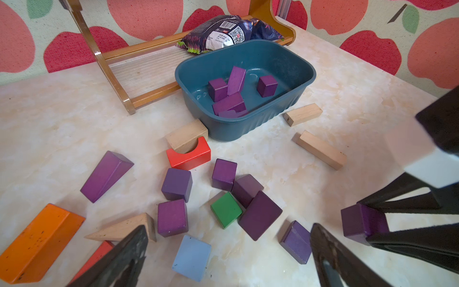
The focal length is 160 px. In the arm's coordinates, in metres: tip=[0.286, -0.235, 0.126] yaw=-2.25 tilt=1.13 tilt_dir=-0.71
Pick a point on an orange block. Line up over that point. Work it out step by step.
Orange block: at (58, 228)
Spot straight below the gripper: (219, 251)
Offset right in the picture ≈ -0.166 m
Offset up in the picture ≈ 0.015 m
Picture right, in the arm's axes = (cos(yaw), sin(yaw)) = (cos(-2.25), sin(-2.25)) = (-0.628, -0.778)
Picture up, in the arm's axes = (-sin(yaw), cos(yaw)) = (0.778, -0.628)
Move = offset right × picture right + offset up × picture up = -0.166 × (-0.628, -0.778) + 0.015 × (0.778, -0.628) = (0.116, 0.120) m
New position = tip + move = (0.286, -0.235) + (0.116, 0.120) = (0.402, -0.115) m
Distance to move = √(0.116² + 0.120²) = 0.167 m
Lined up to begin with (within 0.02 m)? 0.167 ≥ 0.02, so no
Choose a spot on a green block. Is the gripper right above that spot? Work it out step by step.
Green block: at (225, 207)
Spot straight below the gripper: (219, 251)
Offset right in the picture ≈ 0.006 m
Offset up in the picture ≈ 0.042 m
Picture right, in the arm's axes = (cos(yaw), sin(yaw)) = (cos(-2.25), sin(-2.25)) = (-0.628, -0.778)
Picture up, in the arm's axes = (-sin(yaw), cos(yaw)) = (0.778, -0.628)
Move = offset right × picture right + offset up × picture up = 0.006 × (-0.628, -0.778) + 0.042 × (0.778, -0.628) = (0.029, -0.031) m
New position = tip + move = (0.286, -0.235) + (0.029, -0.031) = (0.315, -0.266) m
Distance to move = √(0.029² + (-0.031)²) = 0.042 m
Lined up (within 0.02 m)? 0.042 ≥ 0.02, so no
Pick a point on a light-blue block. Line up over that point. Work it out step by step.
Light-blue block: at (190, 262)
Spot straight below the gripper: (219, 251)
Offset right in the picture ≈ -0.028 m
Offset up in the picture ≈ -0.011 m
Picture right, in the arm's axes = (cos(yaw), sin(yaw)) = (cos(-2.25), sin(-2.25)) = (-0.628, -0.778)
Picture up, in the arm's axes = (-sin(yaw), cos(yaw)) = (0.778, -0.628)
Move = offset right × picture right + offset up × picture up = -0.028 × (-0.628, -0.778) + (-0.011) × (0.778, -0.628) = (0.009, 0.029) m
New position = tip + move = (0.286, -0.235) + (0.009, 0.029) = (0.295, -0.206) m
Distance to move = √(0.009² + 0.029²) = 0.030 m
Lined up to begin with (within 0.02 m)? 0.030 ≥ 0.02, so no
